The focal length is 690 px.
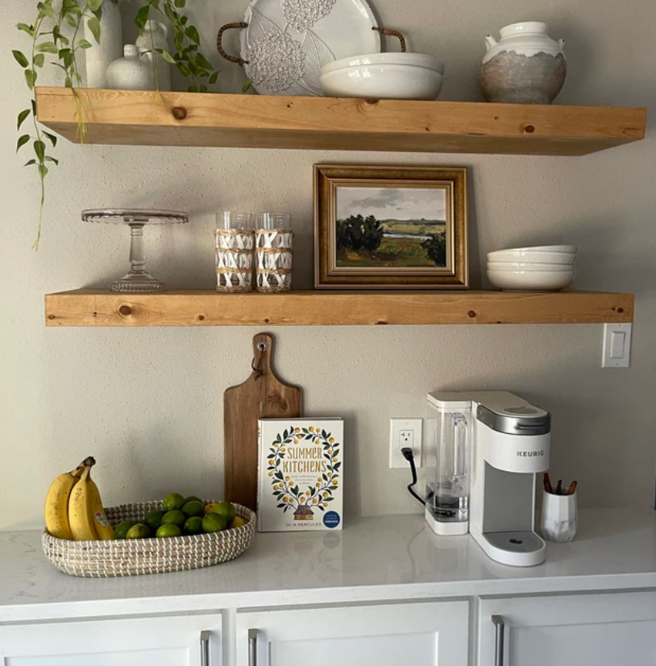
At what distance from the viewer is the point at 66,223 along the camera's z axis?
1.62 m

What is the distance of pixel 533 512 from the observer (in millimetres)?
1575

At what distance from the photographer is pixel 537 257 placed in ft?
5.01

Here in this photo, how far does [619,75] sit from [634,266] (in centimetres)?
49

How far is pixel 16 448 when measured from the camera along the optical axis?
1654 millimetres

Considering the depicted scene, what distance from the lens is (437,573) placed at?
4.71ft

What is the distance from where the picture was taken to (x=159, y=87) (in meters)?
1.49

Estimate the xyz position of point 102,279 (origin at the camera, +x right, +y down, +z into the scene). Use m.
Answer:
(-0.53, -0.13, 1.63)

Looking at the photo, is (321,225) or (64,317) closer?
(64,317)

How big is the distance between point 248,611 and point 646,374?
1200mm

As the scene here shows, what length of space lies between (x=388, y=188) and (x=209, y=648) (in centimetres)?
110

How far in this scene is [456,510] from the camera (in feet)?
5.40

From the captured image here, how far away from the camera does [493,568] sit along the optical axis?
1.46m

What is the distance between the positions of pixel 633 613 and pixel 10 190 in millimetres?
1675

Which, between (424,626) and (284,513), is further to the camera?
(284,513)

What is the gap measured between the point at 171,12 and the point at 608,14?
3.54ft

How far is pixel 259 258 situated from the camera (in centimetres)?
151

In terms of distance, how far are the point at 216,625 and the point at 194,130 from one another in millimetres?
1003

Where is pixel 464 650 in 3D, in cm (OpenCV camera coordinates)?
(28, 66, 143)

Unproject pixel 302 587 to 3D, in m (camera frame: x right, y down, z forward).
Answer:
(-0.05, 0.51, 1.38)

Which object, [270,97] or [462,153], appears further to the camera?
[462,153]
